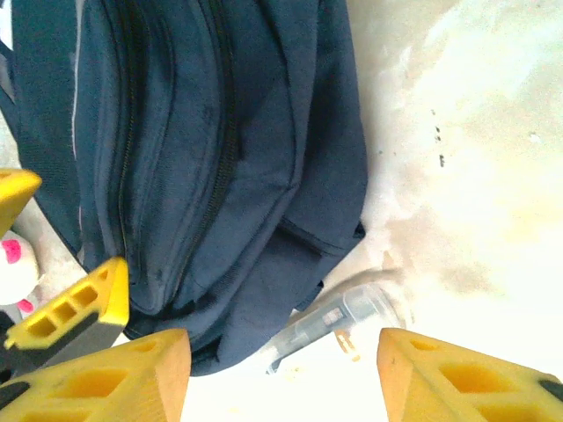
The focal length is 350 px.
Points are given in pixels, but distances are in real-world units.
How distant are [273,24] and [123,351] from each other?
5.61 inches

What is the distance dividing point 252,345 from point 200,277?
2.40 inches

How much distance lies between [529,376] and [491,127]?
5.33 inches

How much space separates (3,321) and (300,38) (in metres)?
0.241

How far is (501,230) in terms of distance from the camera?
169mm

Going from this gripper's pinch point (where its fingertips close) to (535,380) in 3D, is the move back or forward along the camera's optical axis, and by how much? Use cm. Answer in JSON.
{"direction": "back", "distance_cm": 3.0}

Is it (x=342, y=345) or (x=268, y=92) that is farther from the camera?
(x=342, y=345)

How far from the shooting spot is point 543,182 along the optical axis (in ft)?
0.514

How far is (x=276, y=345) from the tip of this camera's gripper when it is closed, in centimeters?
17.9

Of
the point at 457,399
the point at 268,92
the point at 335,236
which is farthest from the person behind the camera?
the point at 335,236

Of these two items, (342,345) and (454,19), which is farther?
(342,345)

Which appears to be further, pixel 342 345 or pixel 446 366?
pixel 342 345

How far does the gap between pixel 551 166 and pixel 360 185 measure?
0.088 m

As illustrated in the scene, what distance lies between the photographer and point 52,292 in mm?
543

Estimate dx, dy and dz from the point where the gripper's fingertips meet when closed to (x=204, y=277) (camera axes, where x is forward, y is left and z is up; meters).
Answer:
(0.106, 0.045, -0.001)

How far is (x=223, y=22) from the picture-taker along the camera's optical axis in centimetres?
15.1

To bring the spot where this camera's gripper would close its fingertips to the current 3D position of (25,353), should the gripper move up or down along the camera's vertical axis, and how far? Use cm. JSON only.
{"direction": "down", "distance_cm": 3.0}

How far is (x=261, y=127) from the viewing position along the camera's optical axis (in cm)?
16.6

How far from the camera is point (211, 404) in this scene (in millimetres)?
335

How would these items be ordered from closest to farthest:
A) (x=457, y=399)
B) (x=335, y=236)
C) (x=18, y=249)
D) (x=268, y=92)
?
1. (x=457, y=399)
2. (x=268, y=92)
3. (x=335, y=236)
4. (x=18, y=249)

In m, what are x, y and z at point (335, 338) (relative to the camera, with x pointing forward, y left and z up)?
(0.236, -0.037, -0.085)

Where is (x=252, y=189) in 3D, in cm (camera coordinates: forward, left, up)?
(17.6, 1.5, 1.3)

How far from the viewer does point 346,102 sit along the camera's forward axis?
18.6 centimetres

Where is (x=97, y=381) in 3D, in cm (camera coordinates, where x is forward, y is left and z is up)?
(7.1, 3.8, -3.4)

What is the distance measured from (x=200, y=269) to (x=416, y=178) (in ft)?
0.431

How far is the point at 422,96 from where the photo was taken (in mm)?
182

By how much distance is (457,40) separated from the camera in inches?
6.62
